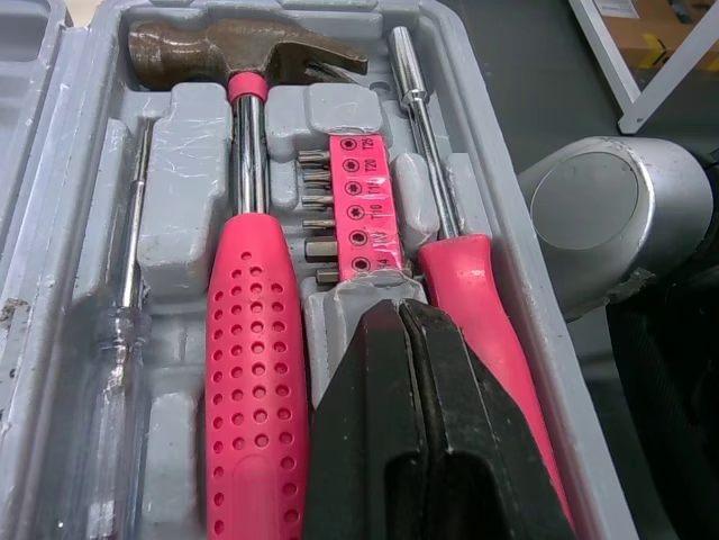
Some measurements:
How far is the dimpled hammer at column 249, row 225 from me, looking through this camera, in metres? 0.10 metres
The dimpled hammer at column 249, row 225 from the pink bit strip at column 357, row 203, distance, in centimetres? 3 centimetres
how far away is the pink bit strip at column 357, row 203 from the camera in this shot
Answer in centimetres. 11 centimetres
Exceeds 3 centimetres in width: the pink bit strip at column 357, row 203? no
